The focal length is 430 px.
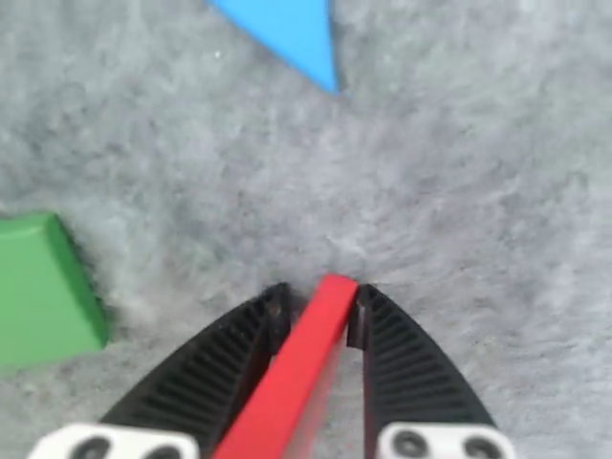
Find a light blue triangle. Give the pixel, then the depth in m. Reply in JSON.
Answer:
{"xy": [282, 33], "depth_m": 0.101}

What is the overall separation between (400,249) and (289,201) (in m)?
0.039

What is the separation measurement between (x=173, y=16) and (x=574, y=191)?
0.122m

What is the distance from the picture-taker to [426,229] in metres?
0.133

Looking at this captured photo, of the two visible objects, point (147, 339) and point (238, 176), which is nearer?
point (238, 176)

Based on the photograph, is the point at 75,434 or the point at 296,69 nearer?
the point at 75,434

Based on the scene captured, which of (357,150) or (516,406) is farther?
(516,406)

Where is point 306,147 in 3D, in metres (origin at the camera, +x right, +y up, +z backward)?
(0.001, 0.021, -0.118)

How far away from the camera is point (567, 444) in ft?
0.622

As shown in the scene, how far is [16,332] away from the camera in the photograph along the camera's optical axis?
0.126 m

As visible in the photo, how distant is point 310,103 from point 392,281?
6.4 cm

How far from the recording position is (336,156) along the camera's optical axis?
4.73 inches

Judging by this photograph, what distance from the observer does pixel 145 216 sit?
0.403 feet

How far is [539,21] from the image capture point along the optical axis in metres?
0.109

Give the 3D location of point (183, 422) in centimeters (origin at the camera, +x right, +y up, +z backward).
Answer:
(-2.2, -3.7, -8.1)

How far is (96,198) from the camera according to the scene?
0.390ft

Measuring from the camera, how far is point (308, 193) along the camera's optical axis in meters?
0.125

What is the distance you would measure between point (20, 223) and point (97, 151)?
2.8cm
